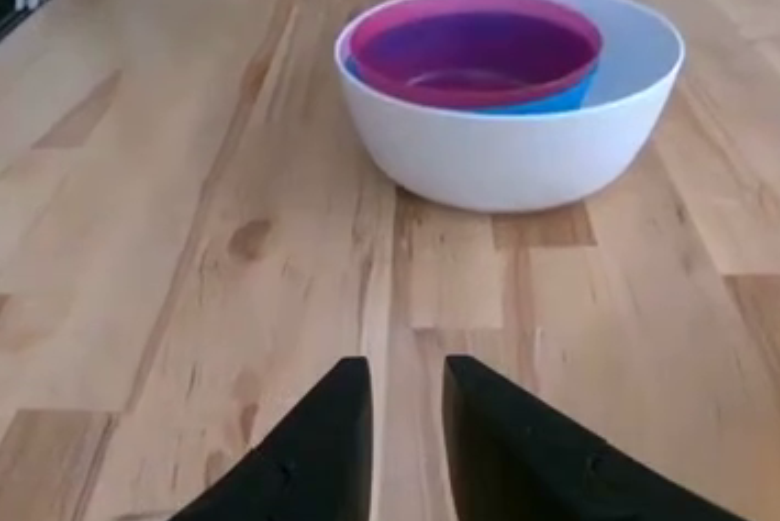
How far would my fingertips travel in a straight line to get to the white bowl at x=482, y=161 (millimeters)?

206

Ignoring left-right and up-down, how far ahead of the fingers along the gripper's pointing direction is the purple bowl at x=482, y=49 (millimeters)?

315

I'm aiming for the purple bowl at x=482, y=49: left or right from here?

right

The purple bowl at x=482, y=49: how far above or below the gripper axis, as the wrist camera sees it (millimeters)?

27 up

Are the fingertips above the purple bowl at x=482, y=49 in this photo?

no

